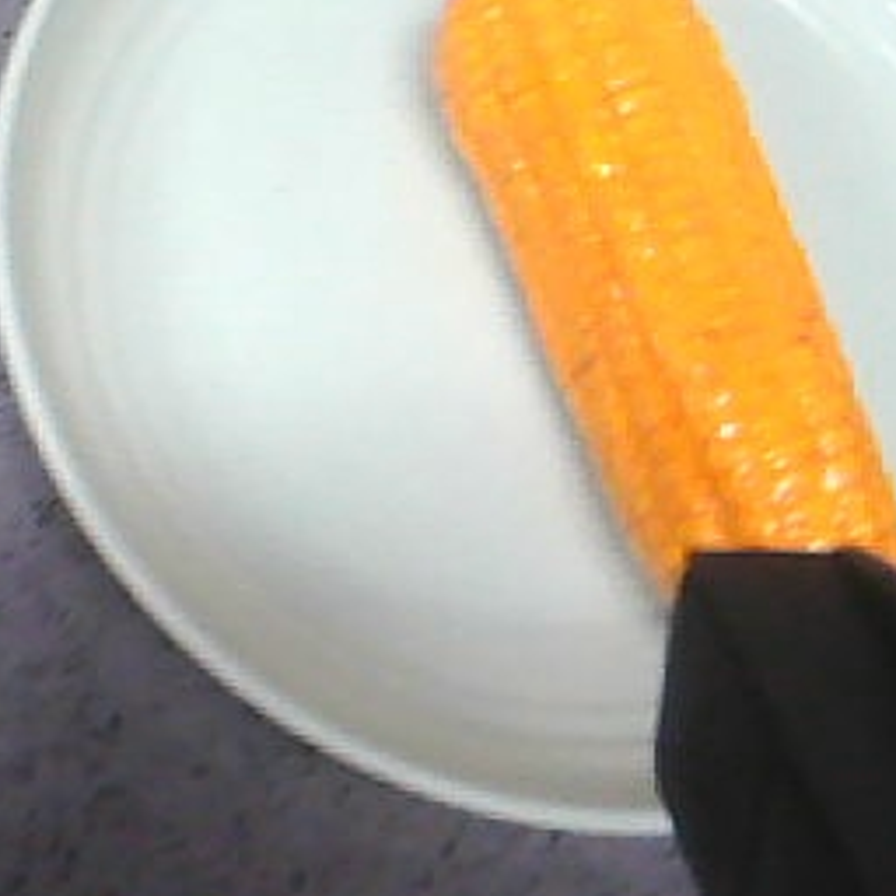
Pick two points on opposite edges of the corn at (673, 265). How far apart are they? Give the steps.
Actual size: about 4.5 cm
Edges: (532, 325), (790, 216)
Size in pixels = sqrt((790 - 532)^2 + (325 - 216)^2) = 280 px
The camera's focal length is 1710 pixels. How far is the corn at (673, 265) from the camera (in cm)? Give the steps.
Depth = focal length * actual size / size in pixels = 1710 * 4.5 / 280 = 27.5 cm
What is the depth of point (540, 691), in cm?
27.1
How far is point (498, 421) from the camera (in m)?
0.29
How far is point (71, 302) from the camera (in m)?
0.28
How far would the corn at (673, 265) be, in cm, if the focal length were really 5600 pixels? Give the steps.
Depth = focal length * actual size / size in pixels = 5600 * 4.5 / 280 = 90.0 cm
